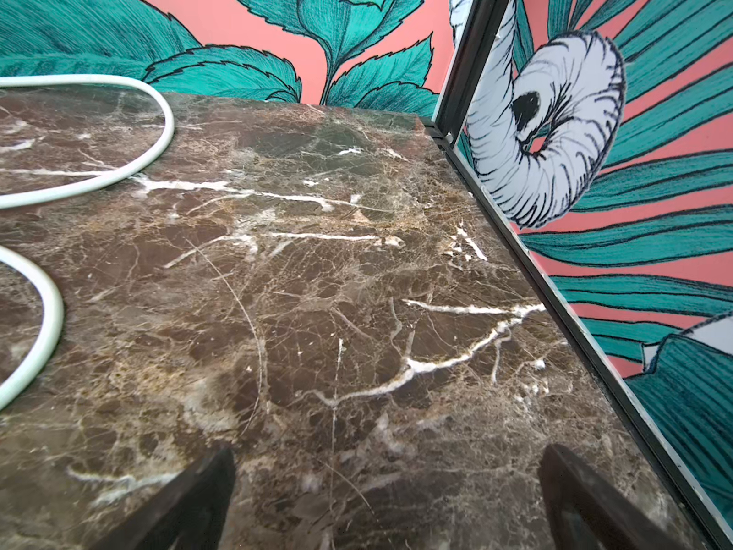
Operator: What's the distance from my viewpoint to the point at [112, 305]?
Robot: Its depth is about 184 millimeters.
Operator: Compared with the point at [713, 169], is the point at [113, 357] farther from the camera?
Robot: No
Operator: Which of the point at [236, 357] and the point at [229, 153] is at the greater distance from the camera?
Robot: The point at [229, 153] is the more distant one.
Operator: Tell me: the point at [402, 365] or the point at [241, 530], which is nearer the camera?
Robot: The point at [241, 530] is closest.
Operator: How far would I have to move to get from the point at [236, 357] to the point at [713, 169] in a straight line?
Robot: I'd say 328 millimeters.
